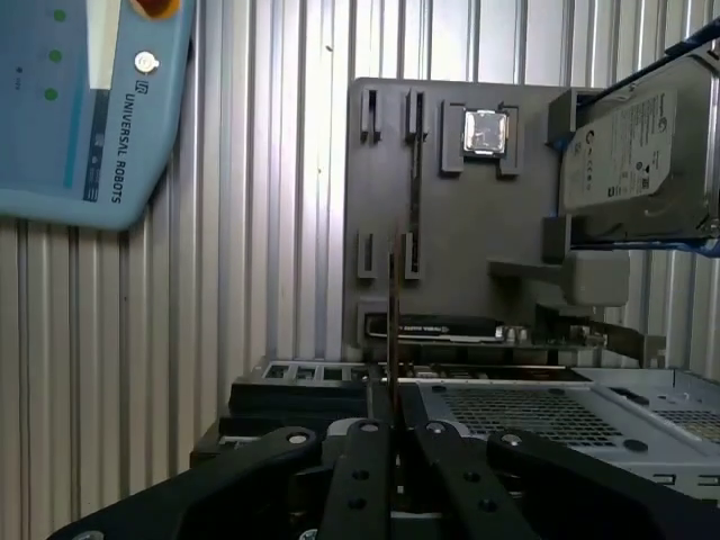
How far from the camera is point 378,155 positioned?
0.350m

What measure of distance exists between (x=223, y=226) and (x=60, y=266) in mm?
135

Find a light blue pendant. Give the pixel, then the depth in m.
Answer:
(91, 101), 0.320 m

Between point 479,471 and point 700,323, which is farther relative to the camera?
point 700,323

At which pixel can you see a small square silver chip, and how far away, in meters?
(486, 132), 0.343 meters

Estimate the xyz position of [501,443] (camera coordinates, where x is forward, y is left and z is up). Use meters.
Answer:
(0.102, -0.032, -0.039)

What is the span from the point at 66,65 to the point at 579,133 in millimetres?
377

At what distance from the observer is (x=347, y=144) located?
35.4cm

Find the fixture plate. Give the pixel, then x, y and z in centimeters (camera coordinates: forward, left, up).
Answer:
(450,236), at (35.7, -7.2, 3.1)

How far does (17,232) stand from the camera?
35.3 centimetres

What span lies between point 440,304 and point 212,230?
7.62 inches

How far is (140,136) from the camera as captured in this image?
12.55 inches

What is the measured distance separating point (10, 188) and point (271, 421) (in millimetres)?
271

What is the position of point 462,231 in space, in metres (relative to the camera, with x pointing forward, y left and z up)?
(0.357, -0.082, 0.035)

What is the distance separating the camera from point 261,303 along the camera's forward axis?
0.364m

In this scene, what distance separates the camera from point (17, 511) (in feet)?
1.208

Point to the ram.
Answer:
[393,316]

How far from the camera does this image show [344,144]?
1.173ft

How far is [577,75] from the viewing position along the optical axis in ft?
1.190

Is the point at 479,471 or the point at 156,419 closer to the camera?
the point at 479,471

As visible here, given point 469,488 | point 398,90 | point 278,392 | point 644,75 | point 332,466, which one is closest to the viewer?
point 469,488
